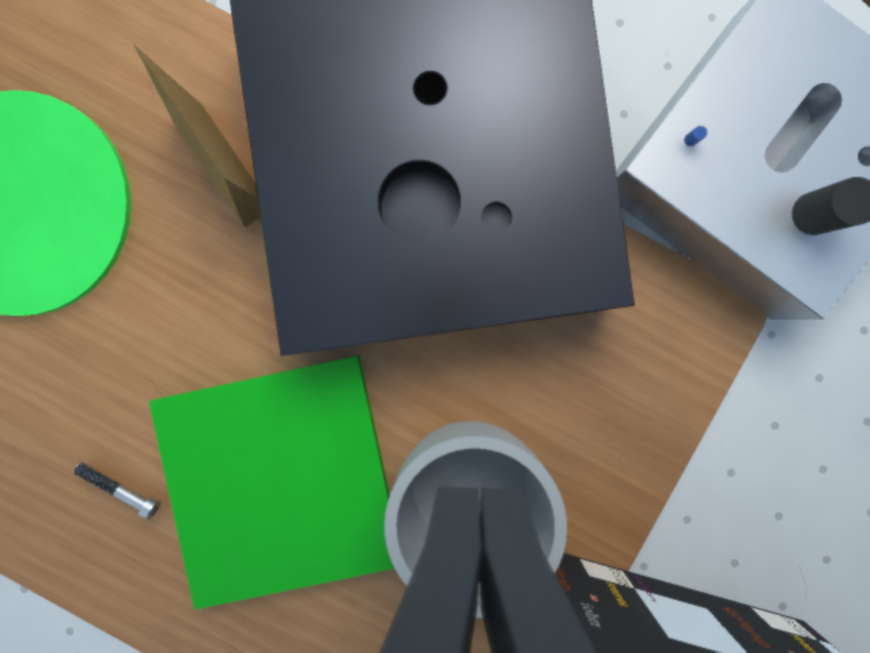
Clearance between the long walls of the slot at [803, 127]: 0.5 inches
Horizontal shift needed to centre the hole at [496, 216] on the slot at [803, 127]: 4.9 inches
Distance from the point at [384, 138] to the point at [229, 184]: 2.4 inches
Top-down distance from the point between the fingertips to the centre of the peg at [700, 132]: 5.7 inches
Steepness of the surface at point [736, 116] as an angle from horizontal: 0°
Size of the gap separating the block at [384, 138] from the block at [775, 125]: 0.2 inches
